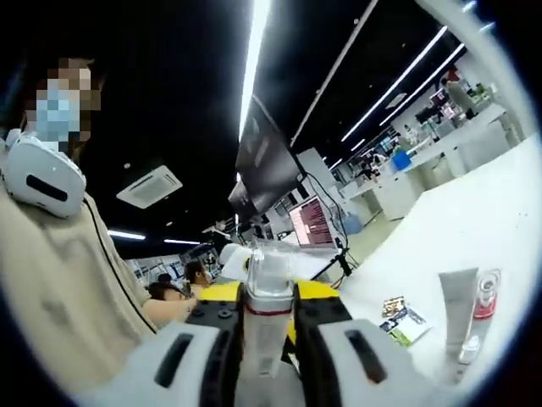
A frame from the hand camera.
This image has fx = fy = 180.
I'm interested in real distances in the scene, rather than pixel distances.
(1) I'm wondering how far the spot at pixel (418,220) is from the spot at pixel (396,156).
Solution: Best guess: 226.0 centimeters.
(2) Can you tell if the spot at pixel (396,156) is more than 130 centimeters away from the camera? Reply YES or NO.
Solution: YES
(3) depth of the spot at pixel (146,202)
Solution: Maybe 264.3 centimeters.
